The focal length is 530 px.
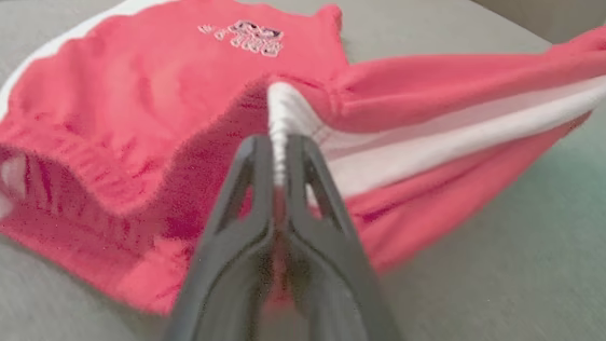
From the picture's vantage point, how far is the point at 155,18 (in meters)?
0.36

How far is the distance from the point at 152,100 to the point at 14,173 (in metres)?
0.09

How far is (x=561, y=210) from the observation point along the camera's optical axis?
1.098 feet

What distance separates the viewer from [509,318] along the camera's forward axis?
25.7 cm

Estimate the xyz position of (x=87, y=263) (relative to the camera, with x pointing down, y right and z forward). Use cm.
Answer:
(3.4, -7.9, 19.5)

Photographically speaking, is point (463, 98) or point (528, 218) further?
point (528, 218)

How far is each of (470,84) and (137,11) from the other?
0.888 ft

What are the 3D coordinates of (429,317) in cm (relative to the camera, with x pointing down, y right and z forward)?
(6.3, 5.5, 24.1)

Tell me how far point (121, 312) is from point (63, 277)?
0.086ft

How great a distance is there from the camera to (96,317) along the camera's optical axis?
0.19 meters

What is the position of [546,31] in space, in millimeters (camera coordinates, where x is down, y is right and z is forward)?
(-234, 408, 883)

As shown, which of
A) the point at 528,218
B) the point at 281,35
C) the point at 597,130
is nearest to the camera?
the point at 528,218

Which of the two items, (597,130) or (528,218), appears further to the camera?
(597,130)

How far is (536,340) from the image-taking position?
0.26 m

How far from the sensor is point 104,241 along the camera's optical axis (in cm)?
19.3

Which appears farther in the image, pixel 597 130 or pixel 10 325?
pixel 597 130

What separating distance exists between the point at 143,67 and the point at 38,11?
0.12 m

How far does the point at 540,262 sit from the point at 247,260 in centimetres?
25.9

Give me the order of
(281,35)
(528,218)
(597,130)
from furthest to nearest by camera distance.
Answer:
(597,130)
(281,35)
(528,218)

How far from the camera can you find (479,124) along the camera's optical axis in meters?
0.17

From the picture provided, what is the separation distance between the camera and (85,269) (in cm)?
19.4

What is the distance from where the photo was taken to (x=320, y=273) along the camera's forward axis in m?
0.08

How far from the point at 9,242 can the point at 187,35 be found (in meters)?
0.19
